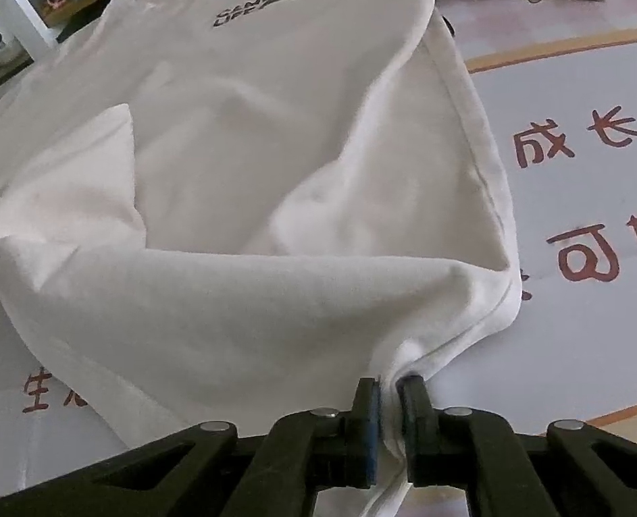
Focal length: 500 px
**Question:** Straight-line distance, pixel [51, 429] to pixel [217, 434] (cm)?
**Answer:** About 17.9 cm

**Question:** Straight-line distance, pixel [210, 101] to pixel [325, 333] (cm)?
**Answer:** About 21.6 cm

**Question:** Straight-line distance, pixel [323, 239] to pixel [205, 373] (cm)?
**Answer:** About 6.7 cm

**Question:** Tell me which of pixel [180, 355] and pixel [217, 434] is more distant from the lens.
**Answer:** Pixel [180, 355]

